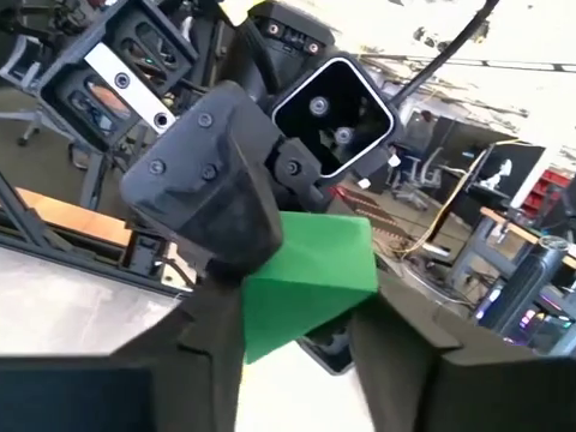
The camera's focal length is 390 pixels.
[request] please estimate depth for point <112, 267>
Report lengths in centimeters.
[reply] approximately 54.1 centimeters
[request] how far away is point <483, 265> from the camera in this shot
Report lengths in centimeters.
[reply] approximately 295.7 centimeters
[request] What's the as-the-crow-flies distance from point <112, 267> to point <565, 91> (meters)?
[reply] approximately 4.834 meters
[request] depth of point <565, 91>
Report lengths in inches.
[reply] approximately 161.3 inches
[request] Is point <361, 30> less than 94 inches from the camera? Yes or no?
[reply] no
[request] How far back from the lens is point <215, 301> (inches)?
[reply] approximately 3.0 inches
